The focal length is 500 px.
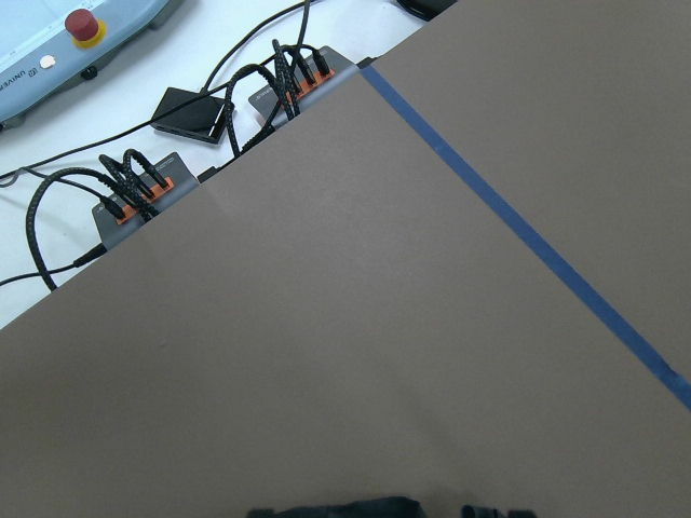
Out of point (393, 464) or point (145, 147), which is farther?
point (145, 147)

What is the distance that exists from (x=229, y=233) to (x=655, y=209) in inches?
10.27

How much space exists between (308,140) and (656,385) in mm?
253

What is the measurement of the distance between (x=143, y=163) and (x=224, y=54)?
174 millimetres

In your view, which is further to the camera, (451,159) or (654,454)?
(451,159)

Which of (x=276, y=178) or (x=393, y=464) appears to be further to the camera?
(x=276, y=178)

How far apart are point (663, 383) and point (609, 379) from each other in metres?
0.03

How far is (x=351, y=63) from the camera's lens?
1.440 feet

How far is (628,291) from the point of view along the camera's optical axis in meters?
0.28

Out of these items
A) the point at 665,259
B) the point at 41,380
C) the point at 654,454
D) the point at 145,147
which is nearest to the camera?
the point at 654,454

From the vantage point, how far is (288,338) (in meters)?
0.30

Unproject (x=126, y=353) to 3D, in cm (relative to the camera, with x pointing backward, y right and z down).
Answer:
(-30.6, -13.5, 5.9)

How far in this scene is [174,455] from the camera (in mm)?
282

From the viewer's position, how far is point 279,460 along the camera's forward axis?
0.27 m

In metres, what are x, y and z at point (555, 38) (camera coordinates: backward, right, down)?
(-0.345, 0.144, -0.152)

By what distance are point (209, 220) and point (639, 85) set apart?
294 millimetres

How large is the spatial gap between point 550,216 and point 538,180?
0.03 meters

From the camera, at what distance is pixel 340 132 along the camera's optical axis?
13.42 inches

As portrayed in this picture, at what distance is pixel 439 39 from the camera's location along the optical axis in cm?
35.7

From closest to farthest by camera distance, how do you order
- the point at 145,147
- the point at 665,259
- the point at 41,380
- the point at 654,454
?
the point at 654,454 < the point at 665,259 < the point at 41,380 < the point at 145,147

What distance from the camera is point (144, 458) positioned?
0.929 ft

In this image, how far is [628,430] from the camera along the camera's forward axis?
25.6 centimetres

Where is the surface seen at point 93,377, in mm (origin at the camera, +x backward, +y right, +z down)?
(-303, -154, 73)
